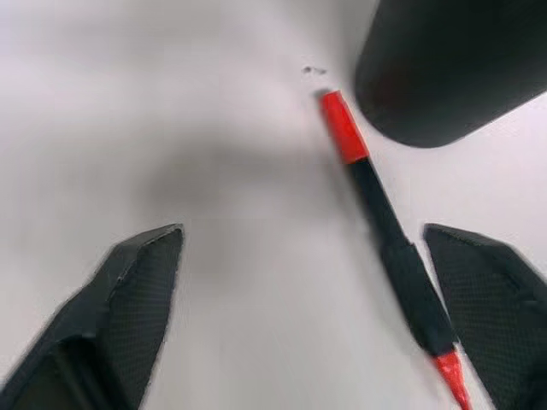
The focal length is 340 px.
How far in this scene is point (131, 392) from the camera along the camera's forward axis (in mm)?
65

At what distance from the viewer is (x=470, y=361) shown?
0.261 feet

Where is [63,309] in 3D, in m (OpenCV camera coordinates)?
(-0.038, 0.019, 0.061)

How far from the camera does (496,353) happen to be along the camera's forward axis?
7.0 centimetres

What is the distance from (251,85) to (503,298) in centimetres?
12.8

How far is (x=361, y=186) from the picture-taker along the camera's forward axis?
145mm

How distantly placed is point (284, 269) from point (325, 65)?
0.097m

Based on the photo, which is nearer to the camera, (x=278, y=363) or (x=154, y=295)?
(x=154, y=295)

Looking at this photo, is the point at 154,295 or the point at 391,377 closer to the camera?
the point at 154,295

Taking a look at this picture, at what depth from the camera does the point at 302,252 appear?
0.141 meters

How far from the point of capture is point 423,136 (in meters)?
0.141

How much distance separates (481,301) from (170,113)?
0.134 metres

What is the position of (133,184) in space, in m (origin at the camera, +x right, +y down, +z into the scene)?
(-0.058, -0.009, 0.141)

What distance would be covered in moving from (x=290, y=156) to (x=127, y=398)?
110mm

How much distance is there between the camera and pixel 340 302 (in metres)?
0.137

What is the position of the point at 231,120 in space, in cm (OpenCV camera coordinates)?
(-1.9, -3.9, 15.1)

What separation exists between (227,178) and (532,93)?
10.9 centimetres

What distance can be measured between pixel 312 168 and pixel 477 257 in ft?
0.275

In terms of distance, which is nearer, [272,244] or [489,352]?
[489,352]

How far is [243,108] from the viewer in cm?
15.3

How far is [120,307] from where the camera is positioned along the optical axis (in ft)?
0.207
